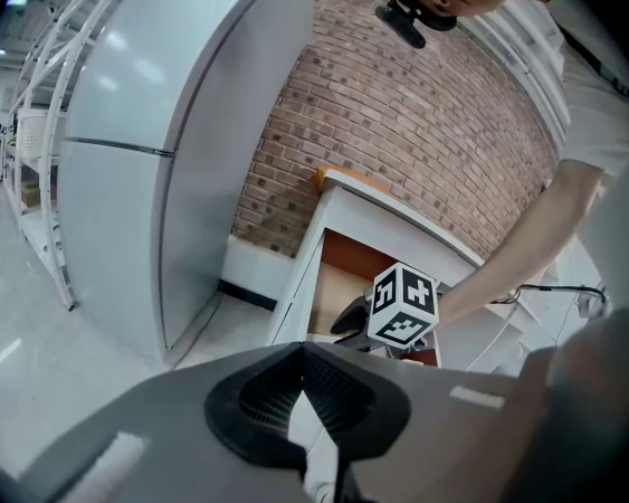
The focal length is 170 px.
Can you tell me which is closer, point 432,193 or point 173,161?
point 173,161

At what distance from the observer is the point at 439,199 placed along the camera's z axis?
85.0 centimetres

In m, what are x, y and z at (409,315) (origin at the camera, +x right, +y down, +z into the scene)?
(0.112, 0.073, 0.175)

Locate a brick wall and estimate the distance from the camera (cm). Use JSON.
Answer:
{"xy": [396, 123], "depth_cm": 71.9}

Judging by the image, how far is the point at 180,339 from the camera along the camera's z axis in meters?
0.553

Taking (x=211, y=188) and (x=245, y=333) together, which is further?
(x=245, y=333)

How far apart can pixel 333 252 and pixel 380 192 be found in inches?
8.90

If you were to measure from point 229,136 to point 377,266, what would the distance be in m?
0.587

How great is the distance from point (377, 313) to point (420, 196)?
90.1 cm

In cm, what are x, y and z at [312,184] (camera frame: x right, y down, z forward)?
(-0.9, -33.1, 81.0)

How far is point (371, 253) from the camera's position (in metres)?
0.442

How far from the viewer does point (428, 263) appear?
0.349m

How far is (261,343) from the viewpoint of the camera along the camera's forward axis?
0.770m

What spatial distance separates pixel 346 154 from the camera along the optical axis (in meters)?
0.769

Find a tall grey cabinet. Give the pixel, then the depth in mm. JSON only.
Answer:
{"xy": [171, 168], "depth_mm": 257}

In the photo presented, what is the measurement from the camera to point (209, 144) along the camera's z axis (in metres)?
0.352

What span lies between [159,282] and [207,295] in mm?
476

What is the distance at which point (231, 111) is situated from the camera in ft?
1.197

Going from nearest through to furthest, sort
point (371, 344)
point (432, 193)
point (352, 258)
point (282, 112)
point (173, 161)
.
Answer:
point (371, 344) → point (173, 161) → point (352, 258) → point (282, 112) → point (432, 193)
